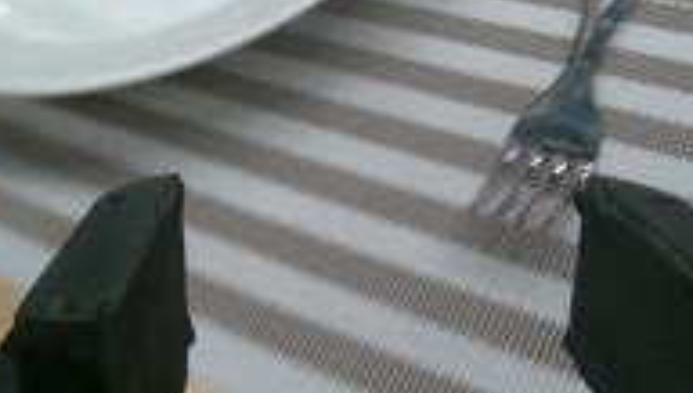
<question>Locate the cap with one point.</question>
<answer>I can't spot any cap.</answer>
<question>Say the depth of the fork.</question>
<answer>23.8 cm</answer>
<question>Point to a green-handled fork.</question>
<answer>The camera can't see the green-handled fork from here.</answer>
